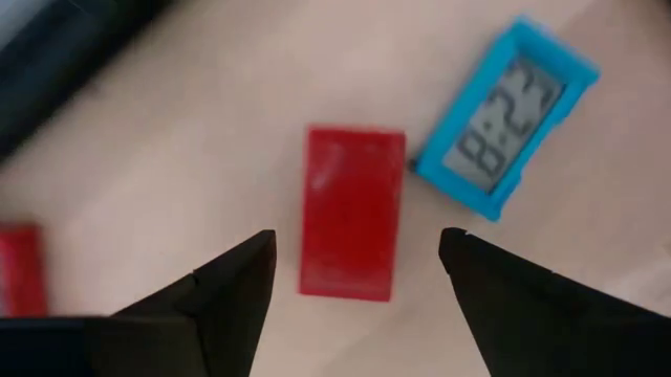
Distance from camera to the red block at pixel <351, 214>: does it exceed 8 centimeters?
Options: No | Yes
Yes

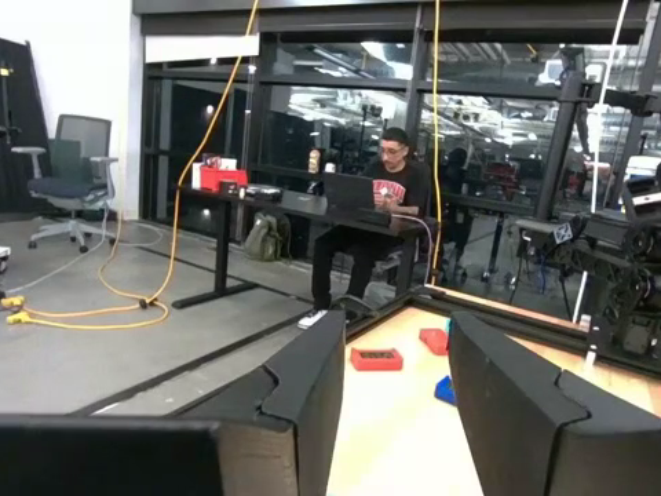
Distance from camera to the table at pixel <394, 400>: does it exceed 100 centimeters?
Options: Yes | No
No

